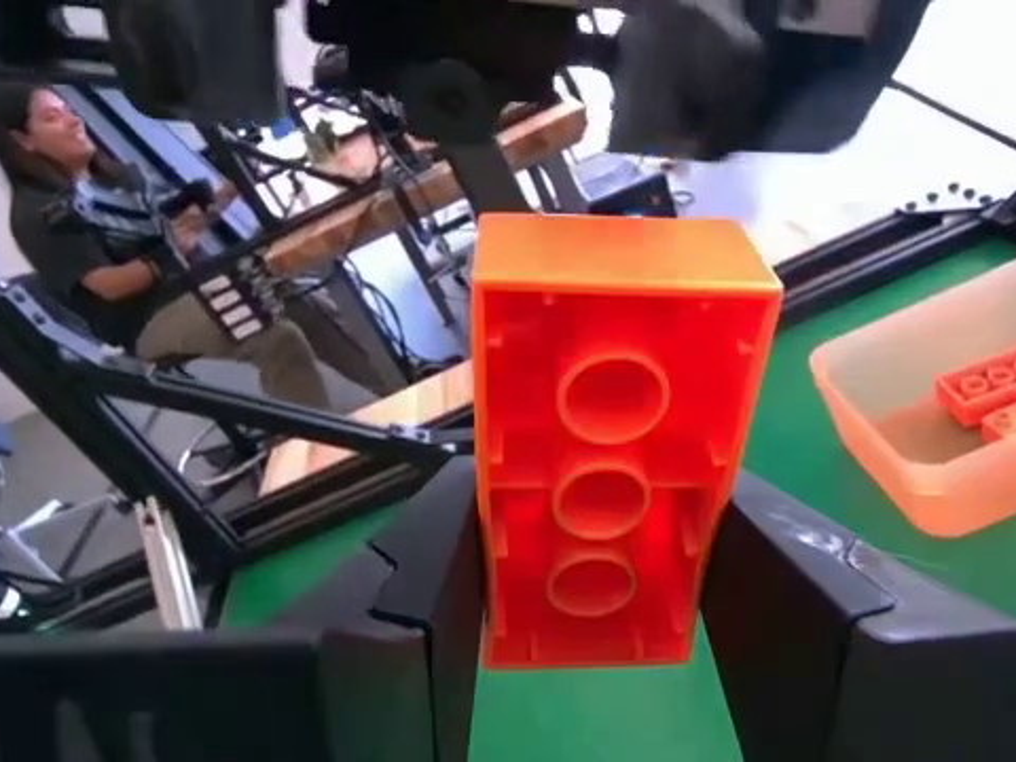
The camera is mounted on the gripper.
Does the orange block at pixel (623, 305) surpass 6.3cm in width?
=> No
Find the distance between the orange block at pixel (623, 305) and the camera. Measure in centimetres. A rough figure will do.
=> 8cm
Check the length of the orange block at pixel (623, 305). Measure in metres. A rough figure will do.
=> 0.06m
